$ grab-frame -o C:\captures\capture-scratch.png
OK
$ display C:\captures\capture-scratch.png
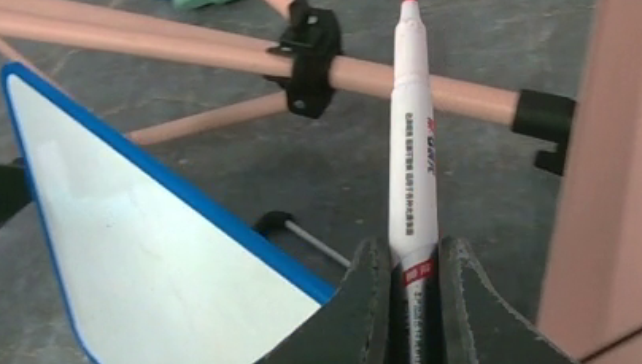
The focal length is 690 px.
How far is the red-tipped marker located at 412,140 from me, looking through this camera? 150 millimeters
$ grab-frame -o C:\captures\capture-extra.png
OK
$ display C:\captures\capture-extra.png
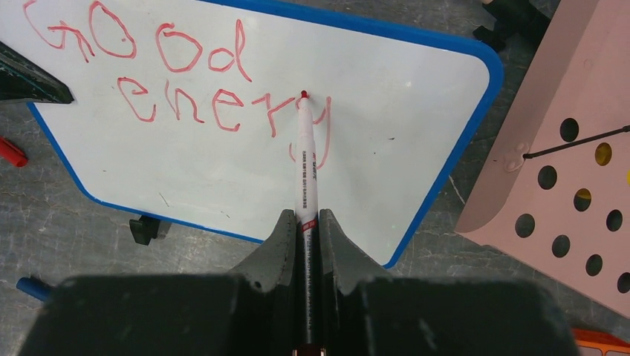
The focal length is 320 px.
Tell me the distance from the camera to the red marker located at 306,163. 151 millimeters
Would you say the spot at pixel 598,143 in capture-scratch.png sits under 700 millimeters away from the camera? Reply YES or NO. YES
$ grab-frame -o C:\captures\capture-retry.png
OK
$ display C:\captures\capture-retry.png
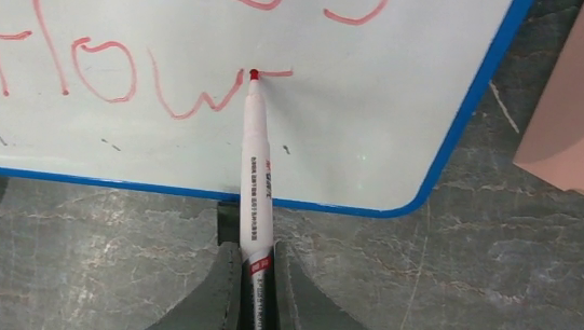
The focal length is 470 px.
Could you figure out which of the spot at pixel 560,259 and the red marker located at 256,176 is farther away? the spot at pixel 560,259
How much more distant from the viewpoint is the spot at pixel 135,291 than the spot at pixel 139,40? 85 millimeters
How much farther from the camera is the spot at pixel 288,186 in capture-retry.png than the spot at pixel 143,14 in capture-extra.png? 63 millimeters
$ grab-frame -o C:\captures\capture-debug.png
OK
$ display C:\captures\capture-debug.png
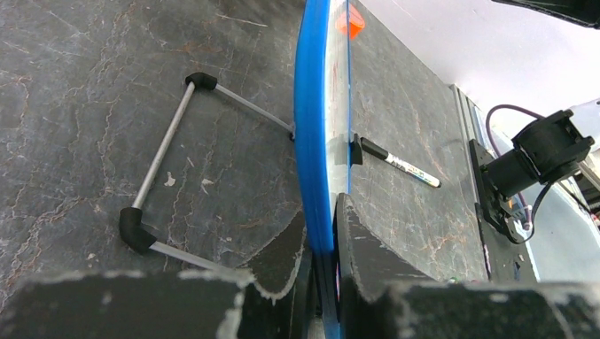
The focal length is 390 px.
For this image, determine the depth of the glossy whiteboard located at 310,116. 78 millimeters
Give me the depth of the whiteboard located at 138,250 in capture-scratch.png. 326 millimeters
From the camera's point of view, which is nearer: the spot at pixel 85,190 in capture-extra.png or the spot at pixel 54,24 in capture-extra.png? the spot at pixel 54,24 in capture-extra.png
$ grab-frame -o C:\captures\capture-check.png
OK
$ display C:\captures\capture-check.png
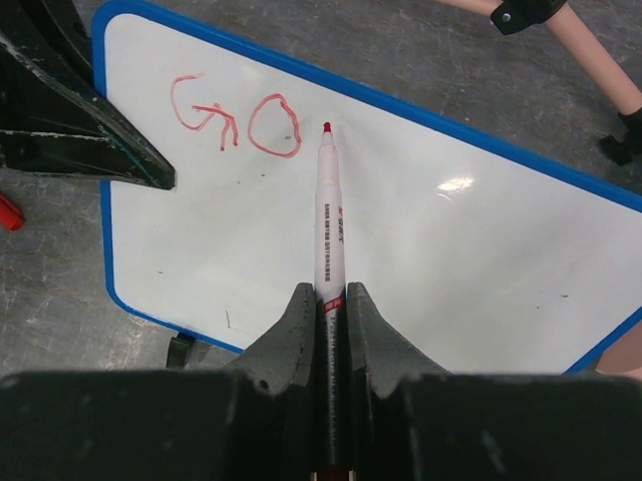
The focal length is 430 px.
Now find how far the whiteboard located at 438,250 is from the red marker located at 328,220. 93 millimeters
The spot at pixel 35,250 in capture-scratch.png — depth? 571 millimeters
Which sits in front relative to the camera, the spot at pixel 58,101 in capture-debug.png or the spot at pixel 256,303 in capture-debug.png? the spot at pixel 256,303 in capture-debug.png
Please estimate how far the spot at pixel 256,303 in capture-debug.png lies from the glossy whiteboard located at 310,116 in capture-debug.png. 49 millimeters
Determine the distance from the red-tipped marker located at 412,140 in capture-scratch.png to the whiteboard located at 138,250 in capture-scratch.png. 207 millimeters
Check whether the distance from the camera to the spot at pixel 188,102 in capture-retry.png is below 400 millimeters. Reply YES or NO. YES
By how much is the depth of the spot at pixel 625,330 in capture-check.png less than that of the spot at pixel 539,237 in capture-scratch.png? 146 millimeters
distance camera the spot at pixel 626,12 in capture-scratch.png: 314 millimeters
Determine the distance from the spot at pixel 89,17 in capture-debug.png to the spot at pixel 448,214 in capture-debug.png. 408 millimeters
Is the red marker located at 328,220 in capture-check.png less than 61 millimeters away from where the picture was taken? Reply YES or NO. NO
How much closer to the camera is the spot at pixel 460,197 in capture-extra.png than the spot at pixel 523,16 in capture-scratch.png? 109 millimeters
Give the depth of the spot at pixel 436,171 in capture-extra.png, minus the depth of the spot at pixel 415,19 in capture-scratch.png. 36 millimeters
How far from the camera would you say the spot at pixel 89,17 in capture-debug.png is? 279 millimeters
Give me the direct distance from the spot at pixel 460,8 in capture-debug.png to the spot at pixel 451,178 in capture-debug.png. 402 millimeters
